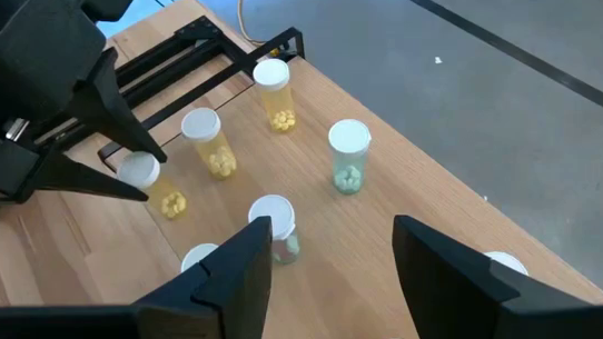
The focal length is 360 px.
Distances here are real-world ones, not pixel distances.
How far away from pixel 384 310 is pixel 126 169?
0.627ft

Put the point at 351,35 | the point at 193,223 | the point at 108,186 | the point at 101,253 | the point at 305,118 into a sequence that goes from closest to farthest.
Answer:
the point at 108,186 → the point at 193,223 → the point at 305,118 → the point at 101,253 → the point at 351,35

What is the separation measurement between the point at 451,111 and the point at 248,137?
1.415m

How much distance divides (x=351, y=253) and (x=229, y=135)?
0.477 feet

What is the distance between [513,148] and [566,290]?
137.3cm

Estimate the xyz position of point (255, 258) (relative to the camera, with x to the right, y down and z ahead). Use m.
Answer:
(-0.010, 0.019, 0.079)

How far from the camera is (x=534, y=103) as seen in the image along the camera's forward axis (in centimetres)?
150.3

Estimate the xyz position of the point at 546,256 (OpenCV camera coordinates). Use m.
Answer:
(0.164, 0.058, 0.238)

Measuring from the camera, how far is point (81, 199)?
0.472 meters

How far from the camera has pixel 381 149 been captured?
0.960 ft

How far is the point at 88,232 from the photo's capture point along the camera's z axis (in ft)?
1.465

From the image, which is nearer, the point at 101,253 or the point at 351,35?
the point at 101,253

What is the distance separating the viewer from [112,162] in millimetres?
285

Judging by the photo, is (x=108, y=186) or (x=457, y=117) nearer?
(x=108, y=186)

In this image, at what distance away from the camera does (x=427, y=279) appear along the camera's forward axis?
8.2 cm

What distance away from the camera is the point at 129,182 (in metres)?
0.233

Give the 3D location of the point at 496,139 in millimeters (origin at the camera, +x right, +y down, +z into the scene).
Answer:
(789, -121, 1441)

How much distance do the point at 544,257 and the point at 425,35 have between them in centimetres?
174.9

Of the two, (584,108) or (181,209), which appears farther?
(584,108)

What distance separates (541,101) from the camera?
150.5 centimetres

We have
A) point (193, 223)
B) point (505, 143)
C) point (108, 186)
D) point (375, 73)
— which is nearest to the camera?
point (108, 186)

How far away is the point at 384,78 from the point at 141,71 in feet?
4.225

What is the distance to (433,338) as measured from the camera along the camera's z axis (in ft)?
0.265
